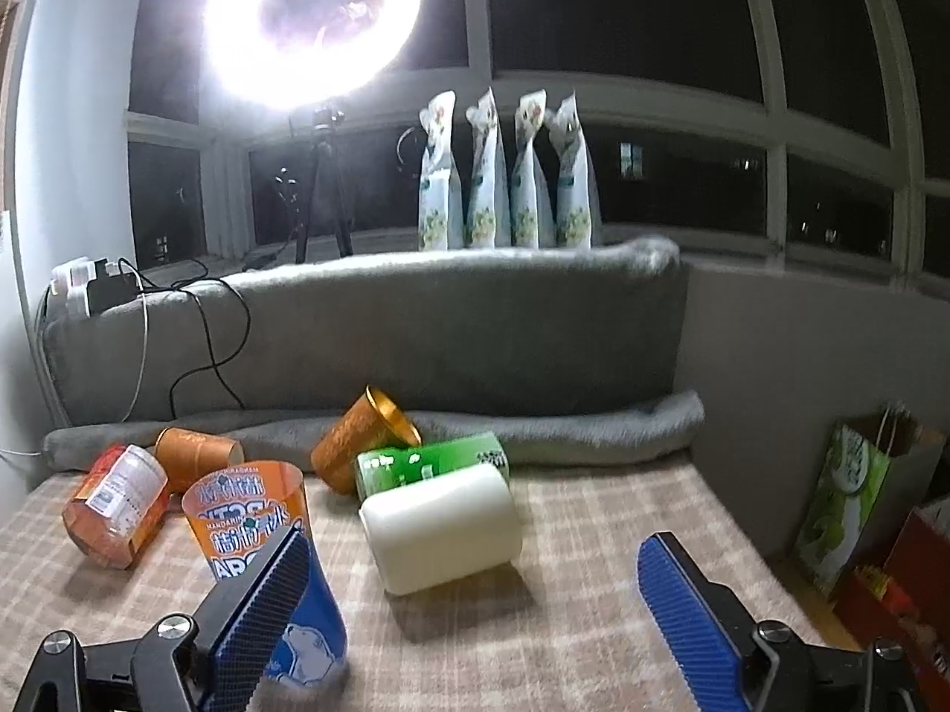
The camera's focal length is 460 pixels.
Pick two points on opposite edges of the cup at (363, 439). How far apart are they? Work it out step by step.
Physical span ≈ 9.4 cm
Opposite edges: (319, 476), (400, 410)
Span in pixels = √((400 − 319)² + (476 − 410)²) = 104 px
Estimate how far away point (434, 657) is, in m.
0.248
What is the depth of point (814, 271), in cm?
109.4
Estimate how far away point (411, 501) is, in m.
0.285
